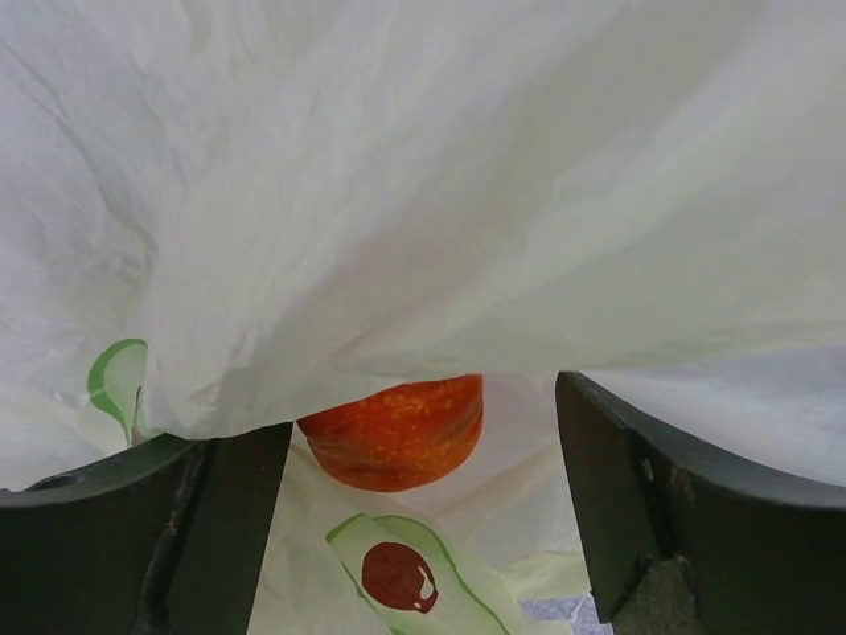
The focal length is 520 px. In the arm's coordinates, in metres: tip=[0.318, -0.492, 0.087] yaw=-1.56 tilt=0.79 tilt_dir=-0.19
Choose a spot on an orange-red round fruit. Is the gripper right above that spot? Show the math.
Orange-red round fruit: pixel (398, 429)
Where the gripper would land: (424, 384)
Offset right in the image ≈ -0.008 m
Offset up in the image ≈ -0.011 m
Image right, in the arm's axes = (cos(yaw), sin(yaw)) = (cos(-1.56), sin(-1.56)) = (0.011, -1.000)
Image up, in the arm's axes = (-sin(yaw), cos(yaw)) = (1.000, 0.011)
Move = offset right × image right + offset up × image up = -0.008 × (0.011, -1.000) + (-0.011) × (1.000, 0.011) = (-0.011, 0.008) m
Goal = tip + move = (0.318, -0.492) + (-0.011, 0.008) = (0.307, -0.484) m
Distance to move = √((-0.011)² + 0.008²) = 0.014 m
Lined up (within 0.02 m)? 0.014 < 0.02, so yes
